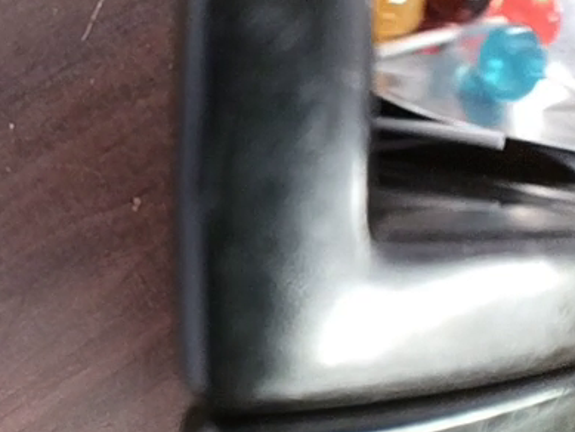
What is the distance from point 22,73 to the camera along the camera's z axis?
0.142 metres

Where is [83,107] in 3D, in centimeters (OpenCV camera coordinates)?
(-6.5, -3.5, 14.7)

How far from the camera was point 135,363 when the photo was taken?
0.162 m

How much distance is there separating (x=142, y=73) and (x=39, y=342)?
99 mm

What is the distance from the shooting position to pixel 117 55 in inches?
5.79

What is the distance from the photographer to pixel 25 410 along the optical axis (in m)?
0.158

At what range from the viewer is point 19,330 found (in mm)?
154

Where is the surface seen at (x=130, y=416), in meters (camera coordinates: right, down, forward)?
(-0.056, 0.073, 0.165)

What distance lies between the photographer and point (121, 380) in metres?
0.162

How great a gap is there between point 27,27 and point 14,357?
0.379 ft

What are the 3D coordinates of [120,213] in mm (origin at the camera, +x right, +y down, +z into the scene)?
(-54, -1, 154)

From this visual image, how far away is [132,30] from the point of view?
0.481ft

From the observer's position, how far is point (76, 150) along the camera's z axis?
149 mm

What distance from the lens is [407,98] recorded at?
94 millimetres
